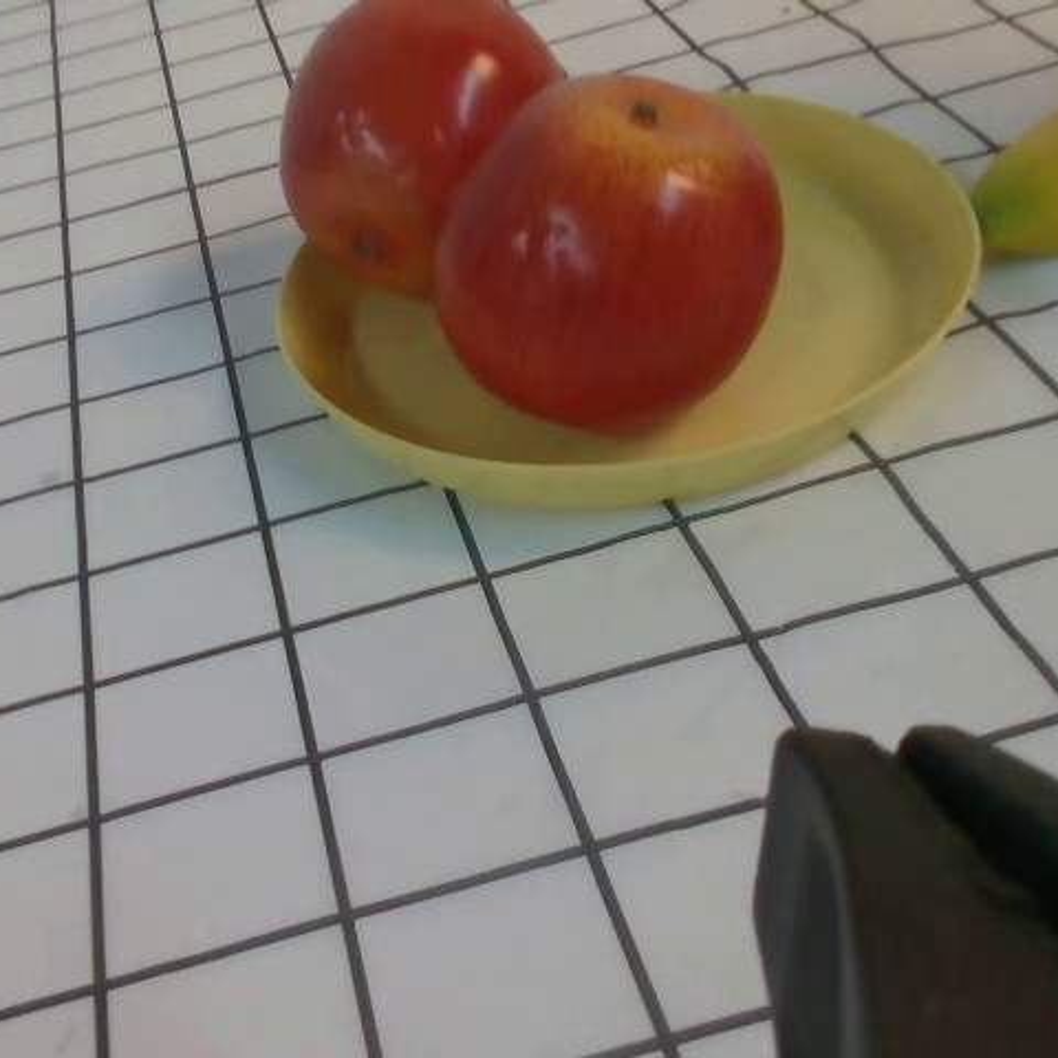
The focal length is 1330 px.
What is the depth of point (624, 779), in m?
0.265
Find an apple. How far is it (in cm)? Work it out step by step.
Location: (607, 270)
Endpoints: (559, 423), (664, 81)
Size in pixels = sqrt((664 - 559)**2 + (423 - 81)**2) = 358 px
True size ~ 8.0 cm
Distance = focal length * true size / size in pixels = 1330 * 8.0 / 358 = 29.7 cm
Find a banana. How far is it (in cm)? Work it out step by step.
Location: (1023, 192)
Endpoints: (1022, 133), (1022, 252)
Size in pixels = 252 - 133 = 119 px
True size ~ 3.1 cm
Distance = focal length * true size / size in pixels = 1330 * 3.1 / 119 = 34.6 cm
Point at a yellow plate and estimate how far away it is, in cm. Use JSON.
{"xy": [882, 258], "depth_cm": 36.2}
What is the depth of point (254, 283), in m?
0.429
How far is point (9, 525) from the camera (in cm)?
36.2
